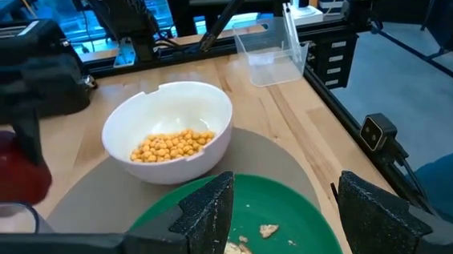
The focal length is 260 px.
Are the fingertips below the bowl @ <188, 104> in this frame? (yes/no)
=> Yes
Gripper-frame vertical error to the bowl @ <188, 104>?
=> 46 mm down
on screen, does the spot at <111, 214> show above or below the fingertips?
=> Below
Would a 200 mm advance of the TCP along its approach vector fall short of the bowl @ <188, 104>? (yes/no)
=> Yes
